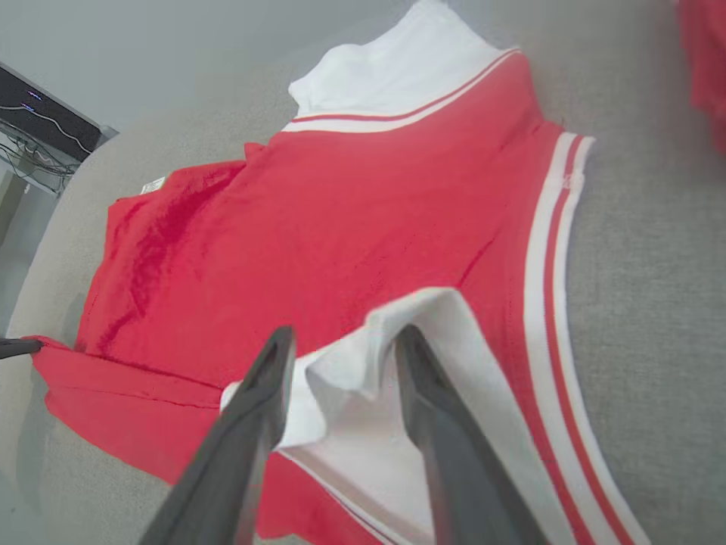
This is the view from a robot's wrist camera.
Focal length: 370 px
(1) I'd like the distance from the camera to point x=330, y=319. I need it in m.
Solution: Maybe 0.193 m.
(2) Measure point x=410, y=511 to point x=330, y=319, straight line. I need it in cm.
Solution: 9.1 cm or so.
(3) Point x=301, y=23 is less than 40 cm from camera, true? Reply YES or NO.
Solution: NO.
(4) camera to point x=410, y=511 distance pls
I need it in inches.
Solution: The camera is 5.5 in from point x=410, y=511.
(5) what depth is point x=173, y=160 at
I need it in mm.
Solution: About 369 mm from the camera.
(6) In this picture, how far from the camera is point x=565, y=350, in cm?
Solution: About 14.4 cm from the camera.
